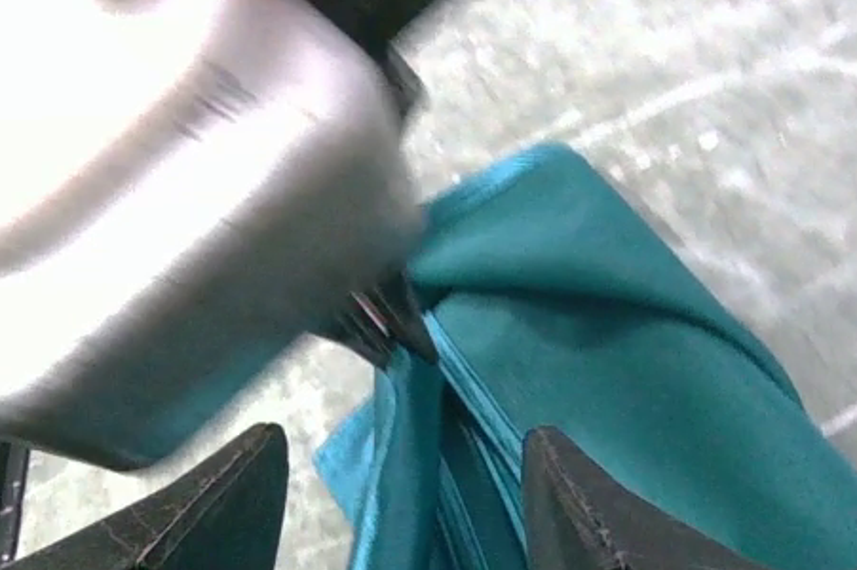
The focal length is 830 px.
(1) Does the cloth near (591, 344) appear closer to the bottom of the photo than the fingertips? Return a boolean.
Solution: False.
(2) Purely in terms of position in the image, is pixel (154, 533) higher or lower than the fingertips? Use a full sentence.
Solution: In the image, pixel (154, 533) appears lower than the fingertips.
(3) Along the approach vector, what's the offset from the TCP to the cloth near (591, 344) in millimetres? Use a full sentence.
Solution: Along the gripper's pointing direction, the cloth near (591, 344) lies ahead of the fingertips by 62 mm.
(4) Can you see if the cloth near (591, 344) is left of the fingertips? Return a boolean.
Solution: false
